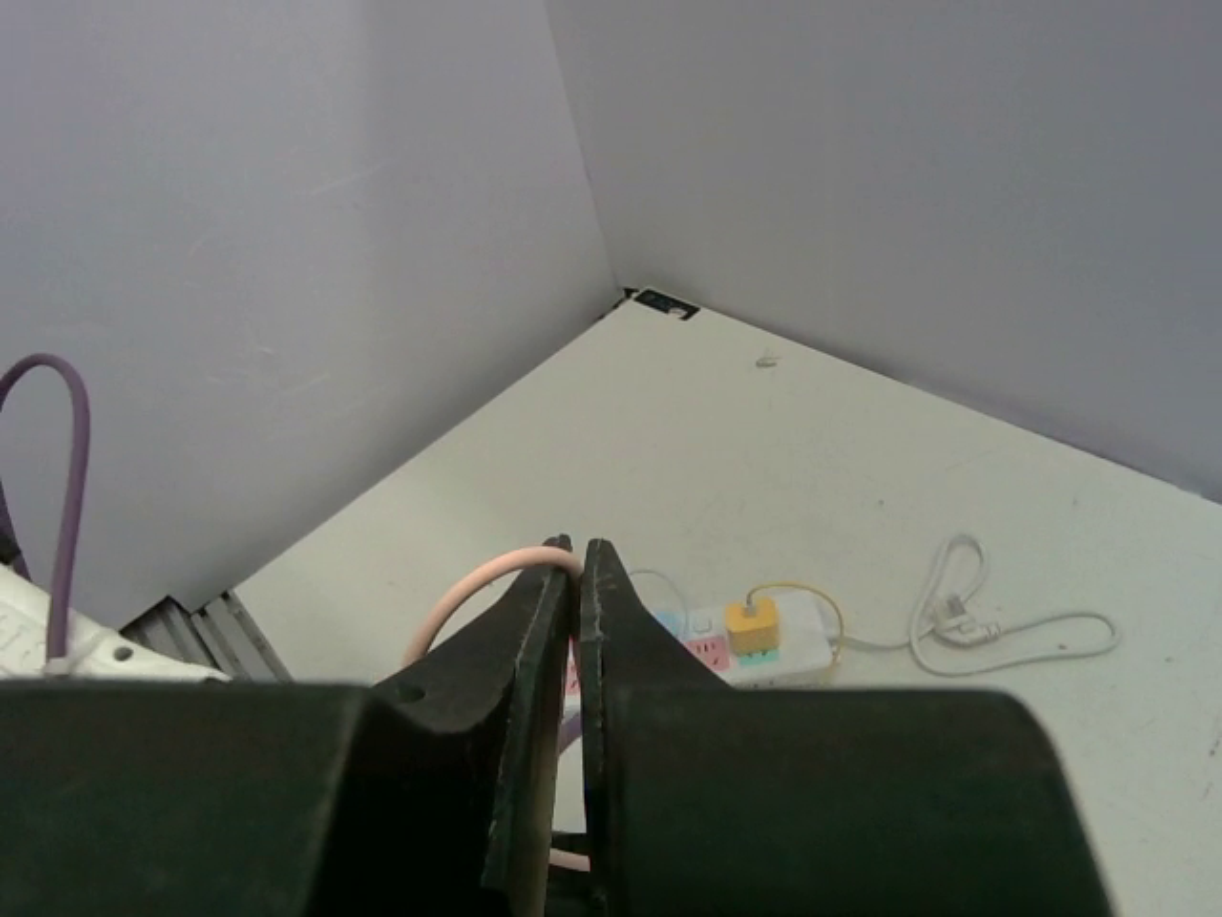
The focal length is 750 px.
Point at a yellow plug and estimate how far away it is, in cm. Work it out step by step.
Pixel: (753, 625)
Edges: (728, 632), (778, 620)
Span in pixels = sqrt((778 - 728)^2 + (632 - 620)^2) = 51 px
Real span: about 4.2 cm
Depth = focal length * real span / span in pixels = 750 * 4.2 / 51 = 61.8 cm
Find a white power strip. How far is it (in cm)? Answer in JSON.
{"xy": [100, 654], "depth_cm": 33.4}
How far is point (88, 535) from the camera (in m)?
0.784
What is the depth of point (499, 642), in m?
0.091
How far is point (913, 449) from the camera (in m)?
0.791
